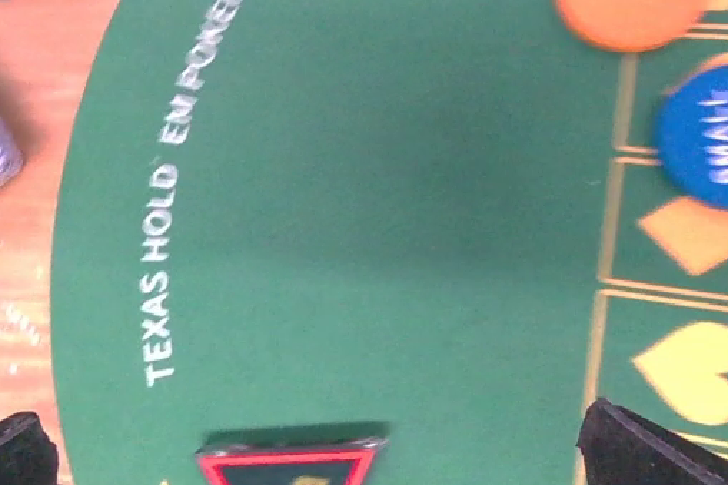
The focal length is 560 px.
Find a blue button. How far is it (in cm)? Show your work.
Pixel: (712, 123)
Edges: (714, 69), (714, 205)
Size in the image = 205 − 69 = 136 px
Real size ≈ 4.5 cm
Depth = focal length × real size ÷ size in the image = 560 × 4.5 ÷ 136 = 18.5 cm
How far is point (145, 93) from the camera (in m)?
0.233
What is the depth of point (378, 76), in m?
0.211
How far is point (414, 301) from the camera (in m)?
0.198
